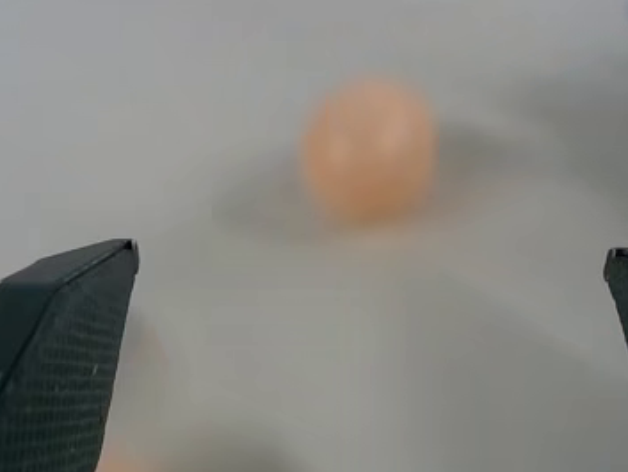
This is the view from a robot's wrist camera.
Q1. how far is pixel 86,449 from pixel 281,453 in real life
Measure in centimeters. Round it.
A1. 8 cm

Q2. Next, the distance between pixel 614,271 and pixel 36,305. Measure in centimeters. Round it.
A2. 8 cm

Q3. Tell me the distance from the camera to pixel 43,385. Measure in centimeters. Round it.
A3. 7 cm

Q4. How far off is pixel 281,453 from whoever took this picture in centimeters? Round it.
A4. 15 cm

Q5. Could you estimate how far pixel 36,305 is from the camera in centimeters? Round it.
A5. 7 cm

Q6. Range to pixel 614,271 in centimeters? Round it.
A6. 10 cm

Q7. How much distance separates the camera from pixel 86,449 in centimeters? Round it.
A7. 8 cm

